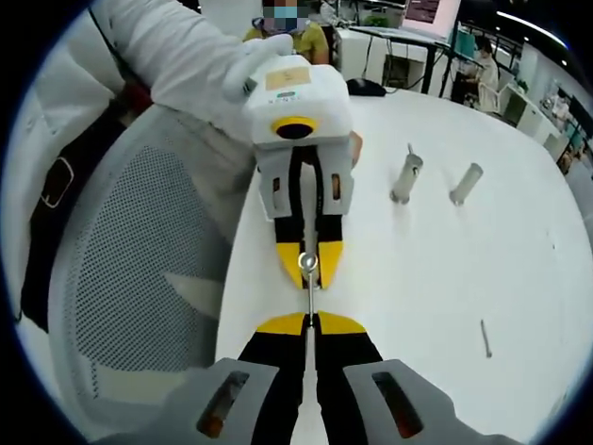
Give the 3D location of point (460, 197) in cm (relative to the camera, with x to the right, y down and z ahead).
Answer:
(21.8, -3.5, 19.9)

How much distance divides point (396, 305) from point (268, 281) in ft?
0.42

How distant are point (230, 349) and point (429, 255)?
22.9 cm

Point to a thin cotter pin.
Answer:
(311,295)

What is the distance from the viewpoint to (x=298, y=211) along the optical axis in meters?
0.17

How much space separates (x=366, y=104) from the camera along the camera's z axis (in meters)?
0.36

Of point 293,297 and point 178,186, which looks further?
point 178,186

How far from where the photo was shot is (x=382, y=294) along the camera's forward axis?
170 millimetres

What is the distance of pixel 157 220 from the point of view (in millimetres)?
185

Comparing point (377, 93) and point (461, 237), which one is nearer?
point (461, 237)

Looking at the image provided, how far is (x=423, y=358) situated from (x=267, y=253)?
7.78 inches

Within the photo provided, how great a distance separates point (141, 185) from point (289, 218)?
171mm

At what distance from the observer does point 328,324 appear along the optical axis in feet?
0.30

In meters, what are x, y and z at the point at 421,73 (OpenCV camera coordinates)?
(1.192, -1.463, 1.227)

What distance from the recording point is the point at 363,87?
367 millimetres

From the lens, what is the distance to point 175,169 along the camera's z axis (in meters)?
0.21

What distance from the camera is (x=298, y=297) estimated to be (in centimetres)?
18.1

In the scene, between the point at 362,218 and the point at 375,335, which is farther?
the point at 362,218
